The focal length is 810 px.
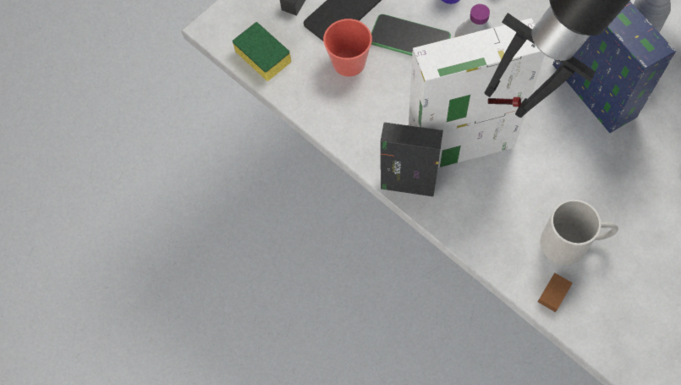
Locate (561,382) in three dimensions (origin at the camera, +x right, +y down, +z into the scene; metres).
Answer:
(0.536, 0.462, 1.955)

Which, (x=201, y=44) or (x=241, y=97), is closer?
(x=201, y=44)

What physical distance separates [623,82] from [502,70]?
15.94 inches

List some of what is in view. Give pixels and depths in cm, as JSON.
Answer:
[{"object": "box", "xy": [462, 86], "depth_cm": 115.8}, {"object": "block", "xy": [555, 292], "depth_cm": 127.7}, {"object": "sponge", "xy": [261, 51], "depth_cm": 146.5}, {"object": "mug", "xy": [574, 229], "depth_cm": 133.1}]

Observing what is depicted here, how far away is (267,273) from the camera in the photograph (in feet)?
6.905

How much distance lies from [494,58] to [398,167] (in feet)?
0.826

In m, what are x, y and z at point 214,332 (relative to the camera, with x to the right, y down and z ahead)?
(-0.320, 0.356, 2.048)

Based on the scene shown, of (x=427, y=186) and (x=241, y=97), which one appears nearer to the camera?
(x=427, y=186)

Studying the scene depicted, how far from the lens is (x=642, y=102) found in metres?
1.356

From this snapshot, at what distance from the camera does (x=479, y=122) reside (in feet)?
4.184

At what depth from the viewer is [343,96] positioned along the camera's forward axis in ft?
4.789

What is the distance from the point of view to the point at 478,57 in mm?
1128

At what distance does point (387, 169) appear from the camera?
130.6 cm

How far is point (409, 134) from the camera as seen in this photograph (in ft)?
4.009

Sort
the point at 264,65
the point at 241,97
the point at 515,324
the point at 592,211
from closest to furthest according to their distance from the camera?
1. the point at 592,211
2. the point at 264,65
3. the point at 515,324
4. the point at 241,97

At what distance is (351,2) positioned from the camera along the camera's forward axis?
1.533 meters

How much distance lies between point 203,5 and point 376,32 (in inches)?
43.69

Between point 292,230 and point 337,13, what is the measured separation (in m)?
0.775
